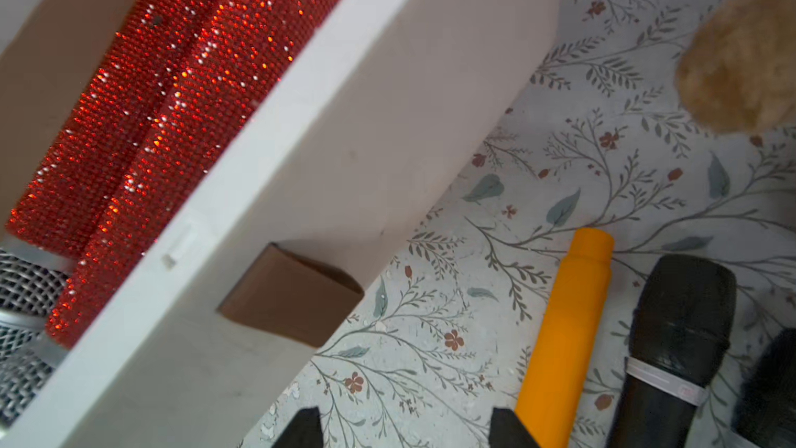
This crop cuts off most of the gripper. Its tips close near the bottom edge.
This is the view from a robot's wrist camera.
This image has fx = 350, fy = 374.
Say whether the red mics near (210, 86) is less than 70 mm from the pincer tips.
No.
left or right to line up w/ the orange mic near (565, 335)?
right
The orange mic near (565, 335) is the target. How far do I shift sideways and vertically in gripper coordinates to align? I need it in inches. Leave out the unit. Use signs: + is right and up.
(3.9, -2.6)
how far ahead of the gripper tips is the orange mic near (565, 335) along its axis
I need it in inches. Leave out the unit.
4.3
